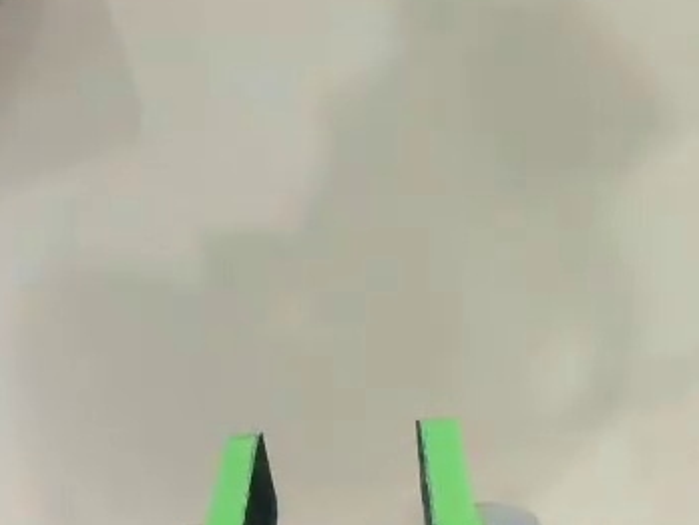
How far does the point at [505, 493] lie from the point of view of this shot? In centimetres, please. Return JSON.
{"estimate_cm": 30.2}
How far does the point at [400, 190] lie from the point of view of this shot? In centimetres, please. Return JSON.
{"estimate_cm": 26.3}
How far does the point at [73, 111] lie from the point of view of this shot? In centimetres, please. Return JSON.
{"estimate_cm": 25.9}
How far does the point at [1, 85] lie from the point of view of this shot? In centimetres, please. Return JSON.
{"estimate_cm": 25.6}
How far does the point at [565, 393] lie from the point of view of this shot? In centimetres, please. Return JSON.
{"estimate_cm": 28.6}
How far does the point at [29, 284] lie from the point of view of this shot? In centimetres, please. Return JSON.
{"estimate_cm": 28.3}
